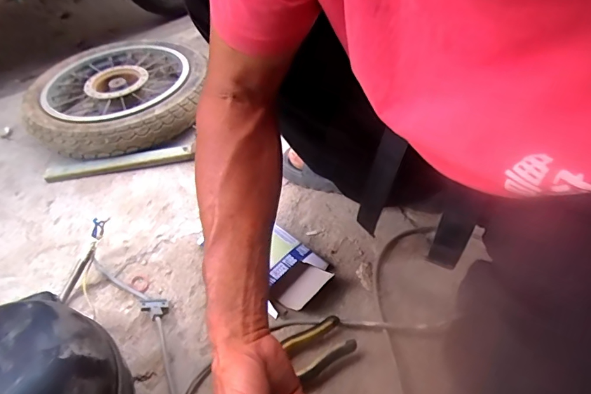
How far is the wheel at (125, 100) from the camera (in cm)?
86.3
